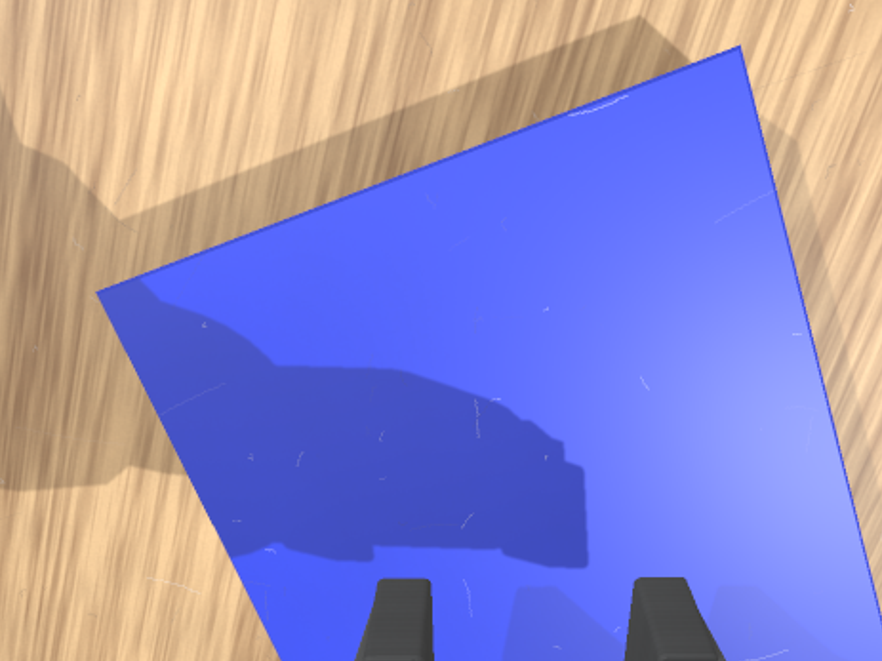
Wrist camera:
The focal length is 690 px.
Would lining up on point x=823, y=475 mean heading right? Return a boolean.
True

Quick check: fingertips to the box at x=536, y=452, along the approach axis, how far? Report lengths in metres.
0.030

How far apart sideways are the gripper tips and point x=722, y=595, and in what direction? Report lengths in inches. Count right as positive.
1.8

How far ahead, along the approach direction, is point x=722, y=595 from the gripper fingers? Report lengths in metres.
0.023

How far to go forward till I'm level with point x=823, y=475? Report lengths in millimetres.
27

